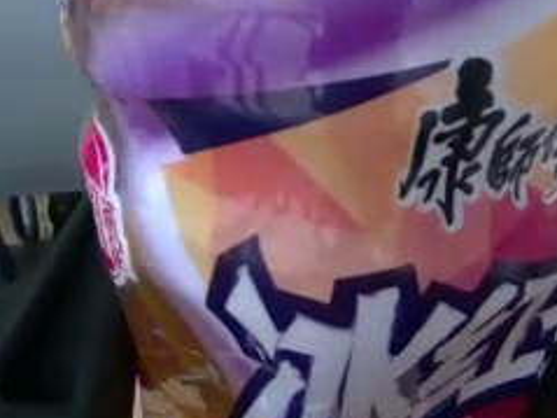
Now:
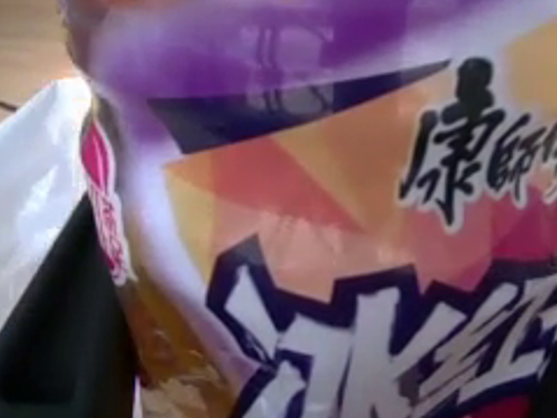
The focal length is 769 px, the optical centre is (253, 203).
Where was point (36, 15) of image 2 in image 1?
hidden
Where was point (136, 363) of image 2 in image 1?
on the gripper
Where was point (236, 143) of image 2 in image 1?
on the gripper
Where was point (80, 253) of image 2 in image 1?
on the gripper
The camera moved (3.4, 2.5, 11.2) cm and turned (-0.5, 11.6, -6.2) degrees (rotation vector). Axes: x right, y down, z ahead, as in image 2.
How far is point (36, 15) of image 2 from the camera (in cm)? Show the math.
Same point in image 1: hidden, so can't triangulate
Depth by eye ≈ 46.9 cm
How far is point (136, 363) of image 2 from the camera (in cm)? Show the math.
Same point in image 1: it moves with the camera, so can't triangulate
Depth by eye ≈ 9.6 cm
